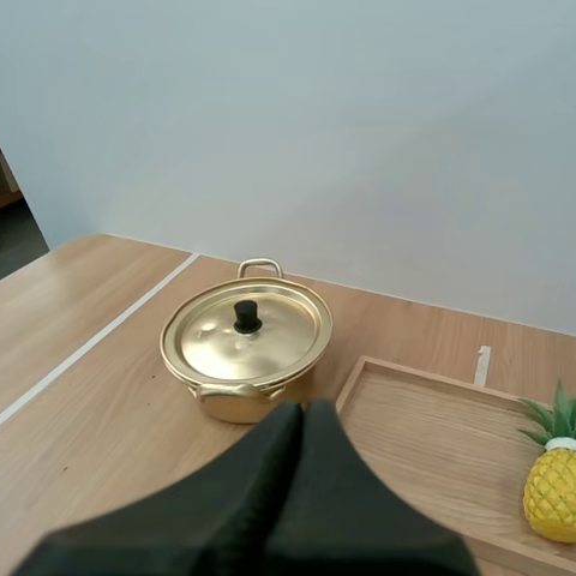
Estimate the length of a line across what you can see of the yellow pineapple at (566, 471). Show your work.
Real size ≈ 12.2 cm
Endpoints: (564, 392), (569, 541)
Apparent size = √((569 - 564)² + (541 - 392)²) = 149 px
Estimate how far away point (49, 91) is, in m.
0.640
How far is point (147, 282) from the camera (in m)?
0.664
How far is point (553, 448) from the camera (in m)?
0.385
